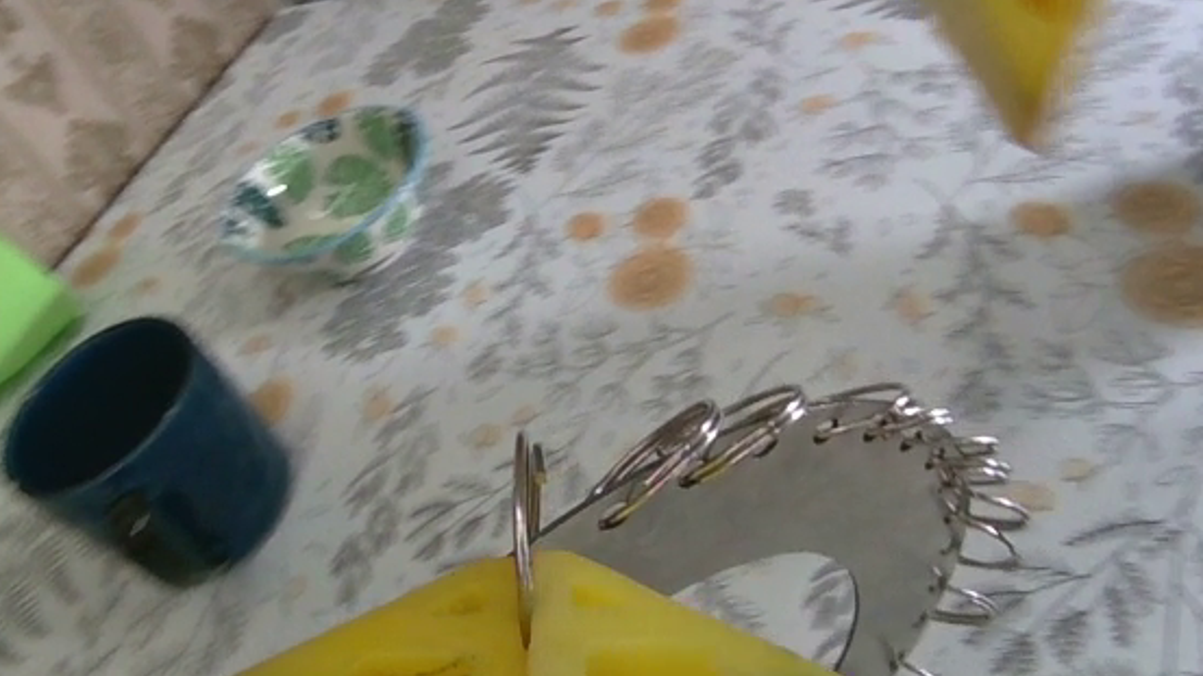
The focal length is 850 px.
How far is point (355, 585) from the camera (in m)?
0.338
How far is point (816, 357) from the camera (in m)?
0.336
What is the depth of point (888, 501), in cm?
13.2
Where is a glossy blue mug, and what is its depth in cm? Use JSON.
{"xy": [181, 468], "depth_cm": 32.2}
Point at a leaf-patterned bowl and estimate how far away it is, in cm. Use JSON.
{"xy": [329, 201], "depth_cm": 50.7}
